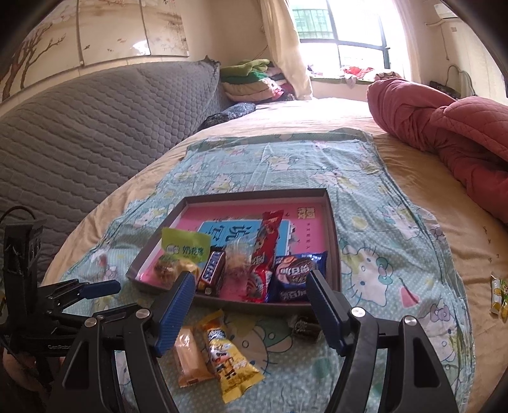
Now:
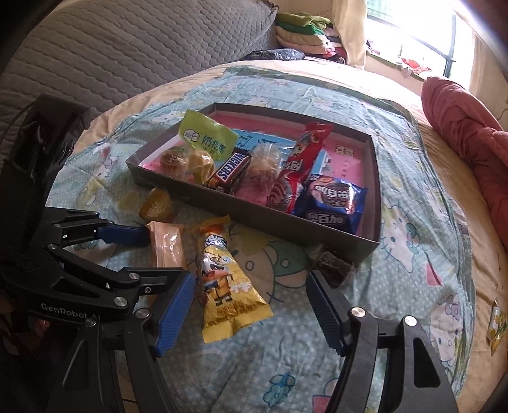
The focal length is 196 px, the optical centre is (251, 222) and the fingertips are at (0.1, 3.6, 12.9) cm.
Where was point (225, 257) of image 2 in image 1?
[225, 344]
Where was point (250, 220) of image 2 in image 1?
[238, 309]
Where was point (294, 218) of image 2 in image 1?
[268, 304]
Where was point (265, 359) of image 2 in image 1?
[273, 405]
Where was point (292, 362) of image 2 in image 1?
[293, 403]
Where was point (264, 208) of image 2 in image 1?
[244, 302]
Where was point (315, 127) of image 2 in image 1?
[269, 216]
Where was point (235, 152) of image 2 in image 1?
[212, 252]
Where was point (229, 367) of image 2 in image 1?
out of view
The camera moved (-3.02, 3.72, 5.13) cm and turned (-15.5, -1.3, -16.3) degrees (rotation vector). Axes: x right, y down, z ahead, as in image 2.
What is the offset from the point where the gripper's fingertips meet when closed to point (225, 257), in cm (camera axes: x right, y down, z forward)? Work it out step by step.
In image 1: (225, 344)
Lens distortion: too large to triangulate
Depth by eye ~ 13.3 cm
Right of the camera = (x - centre x) * depth / focal length = (225 - 251) * 13.3 / 196 = -1.8 cm
Down from the camera = (y - centre y) * depth / focal length = (257 - 222) * 13.3 / 196 = 2.4 cm
From the fingertips = (right, down, depth) - fingertips = (-1.8, 2.4, 13.3) - (0.1, 3.6, 12.9) = (-1.9, -1.2, 0.4) cm
Between the fingers? maybe
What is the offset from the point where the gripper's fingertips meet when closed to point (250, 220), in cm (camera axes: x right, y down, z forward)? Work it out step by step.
In image 1: (238, 309)
Lens distortion: too large to triangulate
Depth by eye ~ 17.8 cm
Right of the camera = (x - centre x) * depth / focal length = (250 - 251) * 17.8 / 196 = -0.1 cm
Down from the camera = (y - centre y) * depth / focal length = (220 - 222) * 17.8 / 196 = -0.2 cm
From the fingertips = (right, down, depth) - fingertips = (-0.1, -0.2, 17.8) - (0.1, 3.6, 12.9) = (-0.2, -3.8, 4.9) cm
Between the fingers? no
